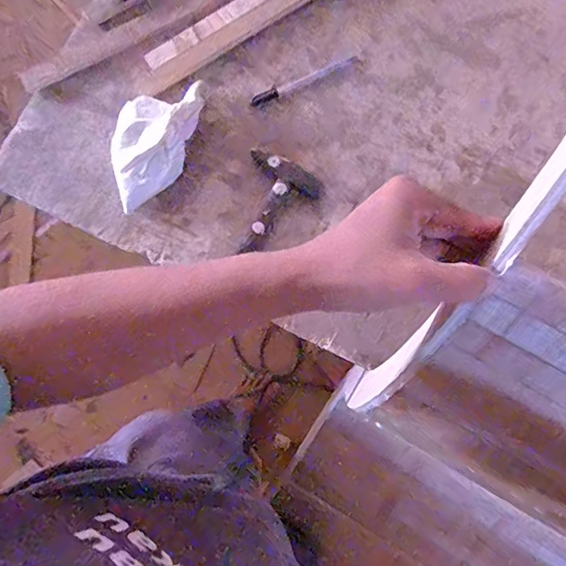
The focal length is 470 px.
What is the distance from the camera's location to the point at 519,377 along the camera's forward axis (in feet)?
1.108

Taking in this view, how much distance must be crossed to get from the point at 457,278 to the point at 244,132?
402mm

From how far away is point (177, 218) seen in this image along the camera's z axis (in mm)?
595

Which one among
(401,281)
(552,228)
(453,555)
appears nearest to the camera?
(401,281)

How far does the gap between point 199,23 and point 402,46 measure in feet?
0.910

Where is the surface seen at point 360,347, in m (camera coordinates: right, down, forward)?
(0.093, 0.077, 0.565)

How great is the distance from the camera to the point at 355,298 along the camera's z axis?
0.300 meters

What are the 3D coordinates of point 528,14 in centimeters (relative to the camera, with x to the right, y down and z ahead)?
(34.0, -37.2, 65.5)

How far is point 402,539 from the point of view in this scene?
803 mm

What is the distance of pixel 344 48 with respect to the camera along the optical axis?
0.642 meters

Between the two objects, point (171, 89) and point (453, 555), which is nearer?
point (171, 89)

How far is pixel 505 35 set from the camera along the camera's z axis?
0.643 metres

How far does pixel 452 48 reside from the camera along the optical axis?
0.640m

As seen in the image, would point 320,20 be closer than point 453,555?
Yes

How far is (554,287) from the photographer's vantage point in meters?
0.296

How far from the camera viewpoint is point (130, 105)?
599 millimetres

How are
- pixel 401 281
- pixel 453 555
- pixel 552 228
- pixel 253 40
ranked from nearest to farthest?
1. pixel 401 281
2. pixel 552 228
3. pixel 253 40
4. pixel 453 555

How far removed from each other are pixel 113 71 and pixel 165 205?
8.13 inches

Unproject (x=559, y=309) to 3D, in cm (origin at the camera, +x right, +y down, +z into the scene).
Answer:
(17.5, 1.7, 30.0)

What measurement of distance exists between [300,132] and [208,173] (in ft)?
0.431

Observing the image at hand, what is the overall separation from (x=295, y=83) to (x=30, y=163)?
368 millimetres

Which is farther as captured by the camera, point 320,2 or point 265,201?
point 320,2

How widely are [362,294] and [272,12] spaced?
518 mm
